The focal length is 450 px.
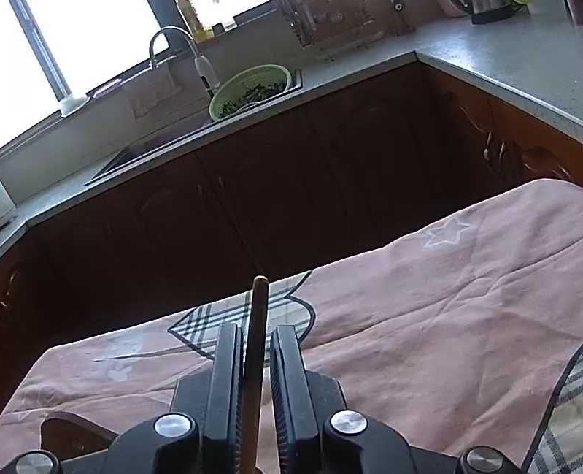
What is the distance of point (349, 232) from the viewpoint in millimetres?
1446

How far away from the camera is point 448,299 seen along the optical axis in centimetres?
39.5

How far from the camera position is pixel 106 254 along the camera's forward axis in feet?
4.840

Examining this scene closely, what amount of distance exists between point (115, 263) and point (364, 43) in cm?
120.0

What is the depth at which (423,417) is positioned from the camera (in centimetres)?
29.9

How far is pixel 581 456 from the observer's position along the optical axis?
212mm

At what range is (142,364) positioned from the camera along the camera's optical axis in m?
0.489

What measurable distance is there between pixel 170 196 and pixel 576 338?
49.84 inches

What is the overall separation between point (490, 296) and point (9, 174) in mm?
2319

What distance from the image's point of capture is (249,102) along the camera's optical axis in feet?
4.670

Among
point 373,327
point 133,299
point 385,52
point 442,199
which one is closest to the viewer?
point 373,327

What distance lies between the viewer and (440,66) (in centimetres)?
98.4

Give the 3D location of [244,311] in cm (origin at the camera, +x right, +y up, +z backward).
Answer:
(-5.4, -8.6, -50.8)

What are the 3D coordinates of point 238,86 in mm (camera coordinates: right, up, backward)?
(-186, 550, -1571)

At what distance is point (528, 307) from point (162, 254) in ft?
4.297

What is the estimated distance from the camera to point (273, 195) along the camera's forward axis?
1385 mm

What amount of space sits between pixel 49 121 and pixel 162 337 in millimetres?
1824

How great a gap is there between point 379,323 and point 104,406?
1.010 ft

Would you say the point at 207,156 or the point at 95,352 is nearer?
the point at 95,352

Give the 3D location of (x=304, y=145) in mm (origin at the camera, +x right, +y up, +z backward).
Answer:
(41, 269, -1309)

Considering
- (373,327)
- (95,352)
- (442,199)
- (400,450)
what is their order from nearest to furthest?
(400,450) < (373,327) < (95,352) < (442,199)

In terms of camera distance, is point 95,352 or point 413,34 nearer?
point 95,352

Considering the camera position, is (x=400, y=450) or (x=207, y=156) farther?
(x=207, y=156)
